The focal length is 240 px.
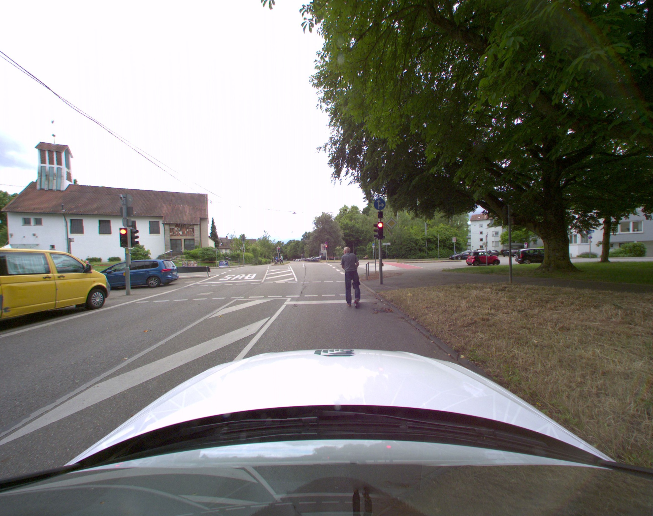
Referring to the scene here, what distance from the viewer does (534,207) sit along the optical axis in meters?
16.6

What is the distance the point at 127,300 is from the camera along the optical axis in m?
9.88

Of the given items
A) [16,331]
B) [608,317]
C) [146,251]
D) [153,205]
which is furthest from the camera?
[153,205]

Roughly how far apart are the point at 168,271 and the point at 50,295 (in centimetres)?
795

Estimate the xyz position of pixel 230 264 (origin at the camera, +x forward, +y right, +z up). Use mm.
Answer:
(42344, -17388, -1432)

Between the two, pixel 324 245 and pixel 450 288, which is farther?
pixel 324 245

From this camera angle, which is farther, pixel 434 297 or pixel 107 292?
pixel 107 292

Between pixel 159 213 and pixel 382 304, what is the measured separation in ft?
156

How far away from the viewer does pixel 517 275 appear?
1206cm

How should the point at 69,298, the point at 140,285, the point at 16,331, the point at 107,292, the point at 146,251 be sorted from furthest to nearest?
the point at 146,251
the point at 140,285
the point at 107,292
the point at 69,298
the point at 16,331

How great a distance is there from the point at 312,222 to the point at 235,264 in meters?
18.8

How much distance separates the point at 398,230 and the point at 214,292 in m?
36.1

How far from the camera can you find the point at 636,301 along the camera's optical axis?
183 inches

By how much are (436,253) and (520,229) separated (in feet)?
89.4

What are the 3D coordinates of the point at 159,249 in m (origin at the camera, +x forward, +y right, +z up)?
(42.37, -29.76, 1.24)

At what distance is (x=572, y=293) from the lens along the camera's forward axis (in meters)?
5.88

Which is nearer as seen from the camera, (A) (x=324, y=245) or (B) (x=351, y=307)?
(B) (x=351, y=307)

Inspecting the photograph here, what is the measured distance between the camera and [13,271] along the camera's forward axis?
19.4 feet

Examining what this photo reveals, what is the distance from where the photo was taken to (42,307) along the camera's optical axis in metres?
6.41

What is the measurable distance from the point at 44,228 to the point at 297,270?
136 feet

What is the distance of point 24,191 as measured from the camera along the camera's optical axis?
37707mm

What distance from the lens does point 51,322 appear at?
6328 millimetres

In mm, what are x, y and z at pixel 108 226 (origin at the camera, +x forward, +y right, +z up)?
(48444, -44024, 5945)
